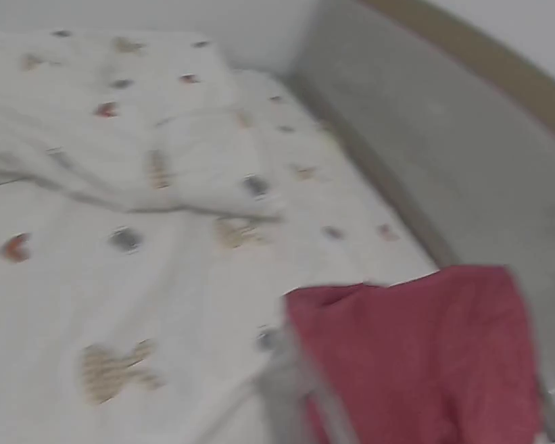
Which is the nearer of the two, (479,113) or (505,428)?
(505,428)

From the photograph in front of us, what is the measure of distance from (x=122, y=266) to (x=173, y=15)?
0.775 m

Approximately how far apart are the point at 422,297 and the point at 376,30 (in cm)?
76.3

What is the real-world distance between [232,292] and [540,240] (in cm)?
50.0

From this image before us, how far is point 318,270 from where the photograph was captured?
52.5 cm

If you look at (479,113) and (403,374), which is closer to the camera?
(403,374)

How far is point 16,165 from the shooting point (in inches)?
16.68

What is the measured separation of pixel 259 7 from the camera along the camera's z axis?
0.970 m

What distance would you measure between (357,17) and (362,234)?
61.4 cm

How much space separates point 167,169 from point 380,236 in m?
0.410

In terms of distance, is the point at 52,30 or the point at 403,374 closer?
the point at 403,374

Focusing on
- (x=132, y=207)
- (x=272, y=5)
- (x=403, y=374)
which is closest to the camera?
(x=403, y=374)

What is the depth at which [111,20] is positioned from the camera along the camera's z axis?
2.667 feet

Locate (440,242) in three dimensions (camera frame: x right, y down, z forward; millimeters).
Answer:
(329, 32, 672)

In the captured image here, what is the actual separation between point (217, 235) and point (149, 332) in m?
0.186

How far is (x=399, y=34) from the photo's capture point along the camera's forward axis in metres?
0.761

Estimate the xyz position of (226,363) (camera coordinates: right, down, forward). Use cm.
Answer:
(-5.7, 15.2, 35.7)

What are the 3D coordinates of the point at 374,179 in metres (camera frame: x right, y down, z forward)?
(0.232, -0.107, 0.836)

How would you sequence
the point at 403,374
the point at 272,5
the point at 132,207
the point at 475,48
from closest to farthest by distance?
the point at 403,374 < the point at 132,207 < the point at 475,48 < the point at 272,5

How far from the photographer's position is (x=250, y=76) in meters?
1.064

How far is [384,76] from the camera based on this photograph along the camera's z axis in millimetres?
804

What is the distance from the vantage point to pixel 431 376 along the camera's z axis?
1.093 ft

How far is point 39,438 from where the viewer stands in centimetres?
23.5
